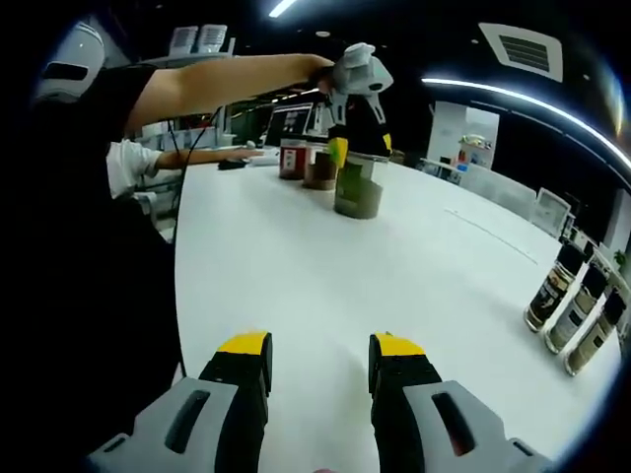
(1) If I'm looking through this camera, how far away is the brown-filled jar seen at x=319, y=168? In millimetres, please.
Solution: 442 mm
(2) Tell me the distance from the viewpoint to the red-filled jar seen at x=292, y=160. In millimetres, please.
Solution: 499 mm
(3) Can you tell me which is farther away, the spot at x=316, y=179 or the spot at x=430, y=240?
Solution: the spot at x=316, y=179
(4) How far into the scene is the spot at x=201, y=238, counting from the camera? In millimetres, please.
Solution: 241 mm
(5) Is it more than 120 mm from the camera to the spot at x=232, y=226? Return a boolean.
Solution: true
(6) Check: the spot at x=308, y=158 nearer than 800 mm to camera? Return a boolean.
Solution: true
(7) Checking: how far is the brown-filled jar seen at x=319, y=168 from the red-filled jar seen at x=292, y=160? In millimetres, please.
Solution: 100 mm
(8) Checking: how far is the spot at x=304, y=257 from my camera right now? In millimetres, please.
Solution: 231 mm
